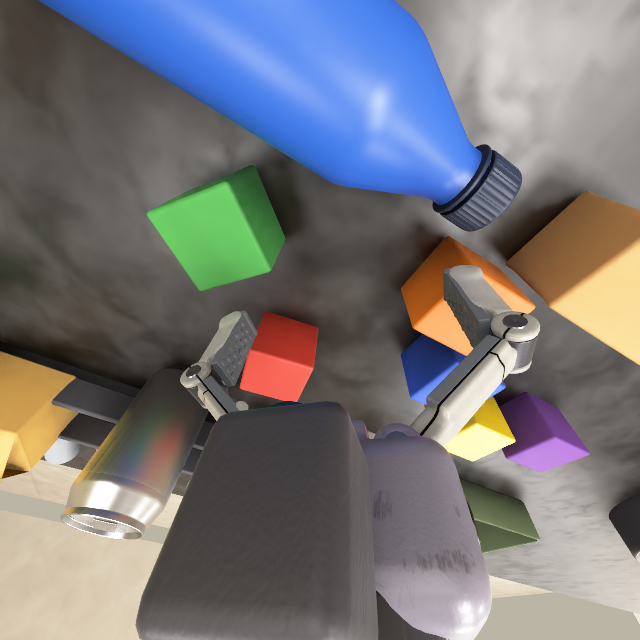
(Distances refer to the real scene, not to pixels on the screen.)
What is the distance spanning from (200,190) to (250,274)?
42 millimetres

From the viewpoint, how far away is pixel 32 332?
9.47 inches

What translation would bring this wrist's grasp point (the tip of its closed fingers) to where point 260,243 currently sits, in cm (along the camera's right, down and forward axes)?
(-3.8, -2.9, 0.0)

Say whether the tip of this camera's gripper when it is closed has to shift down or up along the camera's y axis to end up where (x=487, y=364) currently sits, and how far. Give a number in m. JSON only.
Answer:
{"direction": "down", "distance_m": 0.020}

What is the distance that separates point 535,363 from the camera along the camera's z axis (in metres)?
0.22

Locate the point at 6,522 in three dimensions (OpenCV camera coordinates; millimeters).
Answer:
(-4628, 2990, 3976)

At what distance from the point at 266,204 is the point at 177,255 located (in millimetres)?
54

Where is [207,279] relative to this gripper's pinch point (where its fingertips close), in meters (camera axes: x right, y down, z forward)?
(-0.068, -0.013, 0.012)

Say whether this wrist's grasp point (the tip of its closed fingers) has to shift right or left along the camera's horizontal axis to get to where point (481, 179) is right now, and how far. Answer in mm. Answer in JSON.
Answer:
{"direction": "right", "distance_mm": 55}

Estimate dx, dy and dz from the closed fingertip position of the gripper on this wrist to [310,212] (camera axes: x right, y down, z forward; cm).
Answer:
(-1.5, -5.5, 3.0)

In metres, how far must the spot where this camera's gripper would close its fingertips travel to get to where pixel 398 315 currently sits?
0.09

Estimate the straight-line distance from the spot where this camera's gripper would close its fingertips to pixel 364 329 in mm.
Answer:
86

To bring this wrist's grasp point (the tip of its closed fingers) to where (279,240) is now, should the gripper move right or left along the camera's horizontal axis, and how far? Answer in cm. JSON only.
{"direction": "left", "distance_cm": 3.3}

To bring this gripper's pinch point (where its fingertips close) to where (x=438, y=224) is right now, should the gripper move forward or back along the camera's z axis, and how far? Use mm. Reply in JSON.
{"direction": "forward", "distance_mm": 28}

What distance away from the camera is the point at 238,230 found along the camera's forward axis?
0.12 m

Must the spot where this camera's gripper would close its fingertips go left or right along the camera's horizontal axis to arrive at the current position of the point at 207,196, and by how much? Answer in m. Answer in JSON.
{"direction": "left", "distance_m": 0.057}

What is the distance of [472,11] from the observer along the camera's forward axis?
0.11m

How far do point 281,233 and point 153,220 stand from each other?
66 millimetres

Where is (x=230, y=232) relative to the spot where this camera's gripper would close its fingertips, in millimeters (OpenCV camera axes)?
(-51, -32, -5)

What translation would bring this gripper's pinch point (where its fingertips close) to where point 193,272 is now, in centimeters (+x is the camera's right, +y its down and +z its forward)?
(-7.5, -1.6, 1.0)
